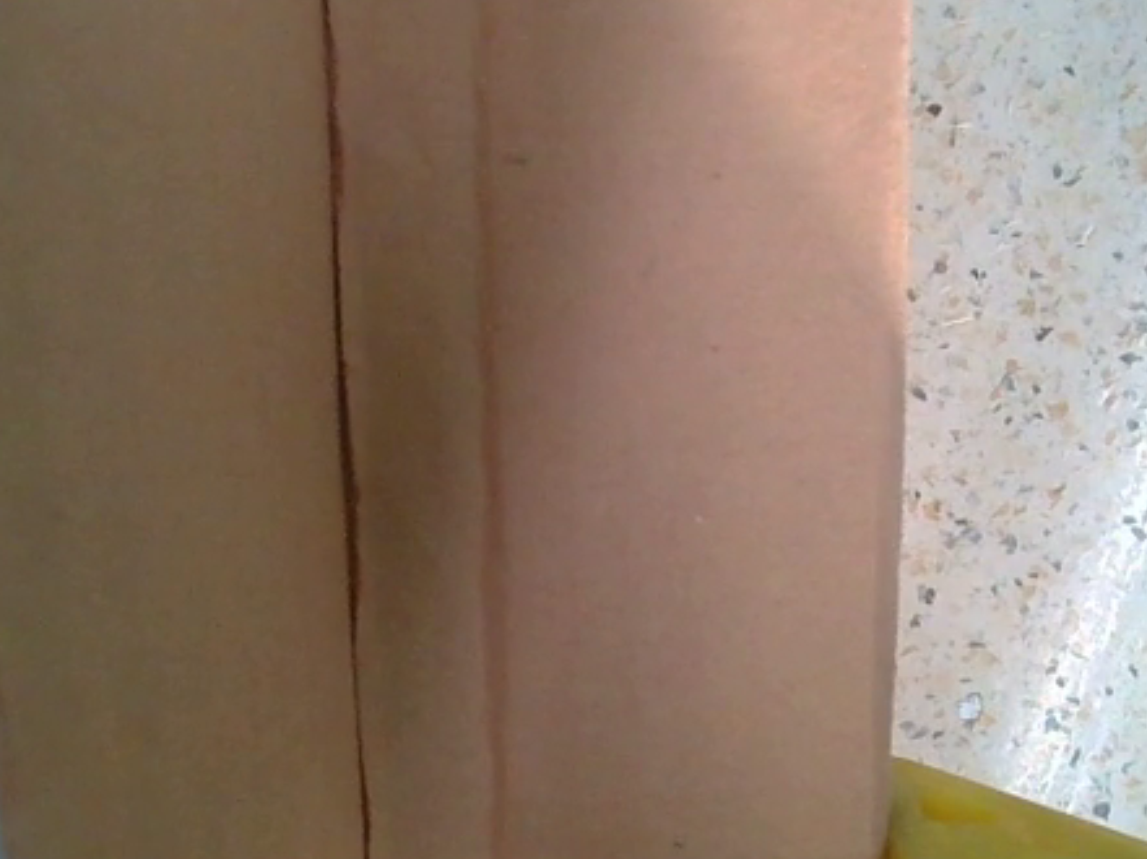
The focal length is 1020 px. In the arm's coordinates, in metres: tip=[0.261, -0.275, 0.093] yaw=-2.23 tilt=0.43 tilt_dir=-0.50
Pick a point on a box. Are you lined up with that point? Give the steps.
Box: pixel (570, 337)
Spot straight below the gripper: (635, 810)
Error right in the image ≈ -0.002 m
Error up in the image ≈ 0.042 m
Image right, in the arm's axes = (cos(yaw), sin(yaw)) = (cos(-2.23), sin(-2.23)) = (-0.612, -0.790)
Image up, in the arm's axes = (-sin(yaw), cos(yaw)) = (0.790, -0.612)
Move = error right × image right + error up × image up = -0.002 × (-0.612, -0.790) + 0.042 × (0.790, -0.612) = (0.034, -0.024) m
Goal = tip + move = (0.261, -0.275) + (0.034, -0.024) = (0.295, -0.299) m
Length of the move = √(0.034² + (-0.024)²) = 0.042 m
Lined up (within 0.02 m)? 0.042 ≥ 0.02, so no
